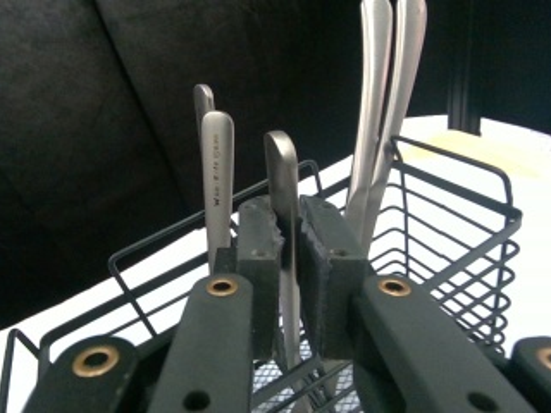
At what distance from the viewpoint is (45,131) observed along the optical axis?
86.4 centimetres

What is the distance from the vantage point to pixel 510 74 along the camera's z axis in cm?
118.6

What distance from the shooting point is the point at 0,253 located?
3.028ft

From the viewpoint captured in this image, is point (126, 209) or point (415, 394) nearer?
point (415, 394)

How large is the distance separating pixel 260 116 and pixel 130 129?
0.383 m

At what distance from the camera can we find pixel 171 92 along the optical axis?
990 mm

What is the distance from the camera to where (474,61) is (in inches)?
48.34

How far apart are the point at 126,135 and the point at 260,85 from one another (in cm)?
40.5

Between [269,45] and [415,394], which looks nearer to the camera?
[415,394]

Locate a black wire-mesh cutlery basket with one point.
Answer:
(446, 233)

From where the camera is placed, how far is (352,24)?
115.3cm

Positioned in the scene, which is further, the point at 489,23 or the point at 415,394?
the point at 489,23

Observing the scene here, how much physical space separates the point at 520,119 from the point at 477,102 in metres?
0.142

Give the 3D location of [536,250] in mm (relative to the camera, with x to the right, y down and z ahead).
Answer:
(198, 34, 296)

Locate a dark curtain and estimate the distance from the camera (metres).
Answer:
(43,129), 0.861 metres

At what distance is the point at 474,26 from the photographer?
1180mm

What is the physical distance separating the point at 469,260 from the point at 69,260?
1106 mm

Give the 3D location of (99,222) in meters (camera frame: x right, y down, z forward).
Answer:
(-0.499, 0.047, 1.026)

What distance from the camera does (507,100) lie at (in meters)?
1.235
